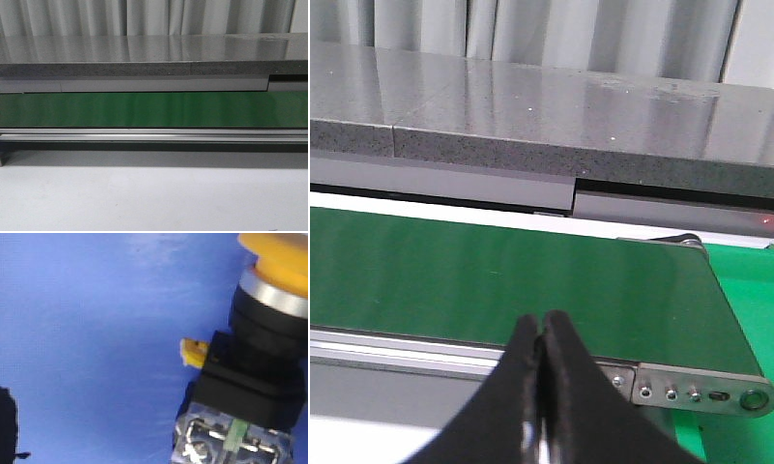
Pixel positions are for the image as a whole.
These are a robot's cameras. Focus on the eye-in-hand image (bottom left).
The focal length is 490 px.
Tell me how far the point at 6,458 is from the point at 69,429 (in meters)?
0.085

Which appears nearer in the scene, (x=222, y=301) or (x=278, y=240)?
(x=278, y=240)

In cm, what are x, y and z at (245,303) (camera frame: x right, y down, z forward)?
(2.5, -1.2, 13.3)

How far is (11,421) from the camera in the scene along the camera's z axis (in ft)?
0.341

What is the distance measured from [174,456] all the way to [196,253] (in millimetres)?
65

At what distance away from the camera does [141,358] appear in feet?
0.568

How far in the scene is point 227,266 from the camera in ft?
0.514

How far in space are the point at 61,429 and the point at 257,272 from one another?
0.099 metres

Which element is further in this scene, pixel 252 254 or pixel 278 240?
pixel 252 254

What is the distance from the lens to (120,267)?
0.165 metres

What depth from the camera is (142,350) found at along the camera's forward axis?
172 millimetres

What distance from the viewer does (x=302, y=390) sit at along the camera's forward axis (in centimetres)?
13.9

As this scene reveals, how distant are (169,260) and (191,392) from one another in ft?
0.147

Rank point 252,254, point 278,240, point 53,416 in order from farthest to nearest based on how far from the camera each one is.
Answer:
point 53,416 → point 252,254 → point 278,240

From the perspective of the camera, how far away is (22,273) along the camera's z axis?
0.172m

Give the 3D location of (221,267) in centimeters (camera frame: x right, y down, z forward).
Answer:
(2.2, -2.7, 15.7)

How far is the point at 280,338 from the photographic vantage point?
0.131m
